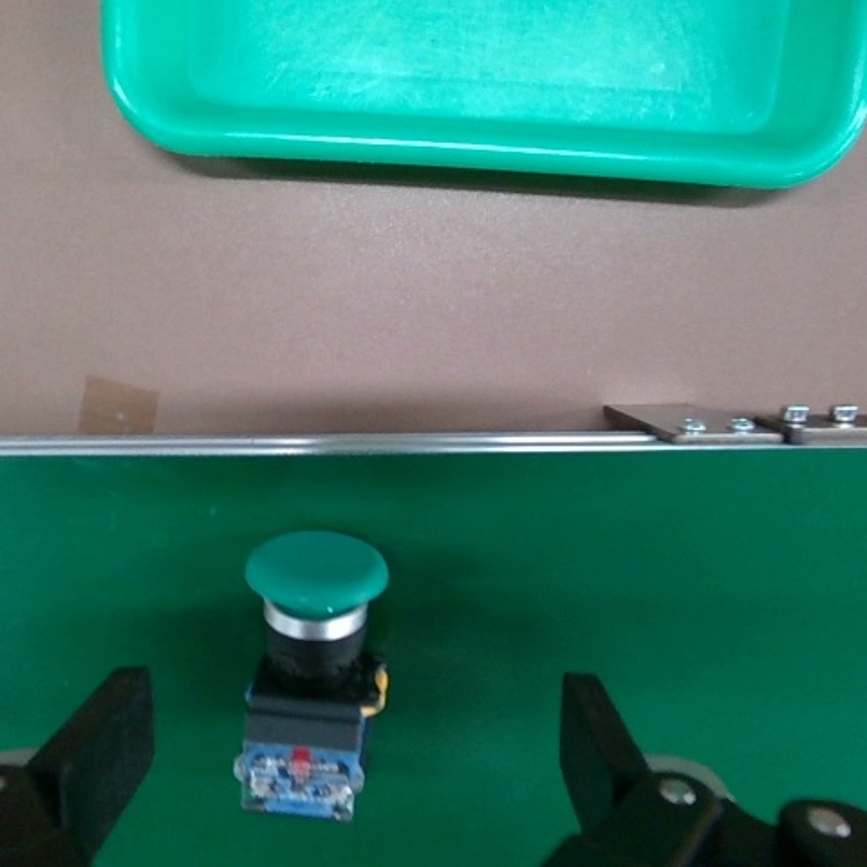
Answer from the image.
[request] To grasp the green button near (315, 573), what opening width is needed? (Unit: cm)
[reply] That'd be about 3.9 cm.
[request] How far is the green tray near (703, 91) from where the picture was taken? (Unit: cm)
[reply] 24.7 cm, roughly.
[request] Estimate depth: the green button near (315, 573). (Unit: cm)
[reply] About 19.3 cm.
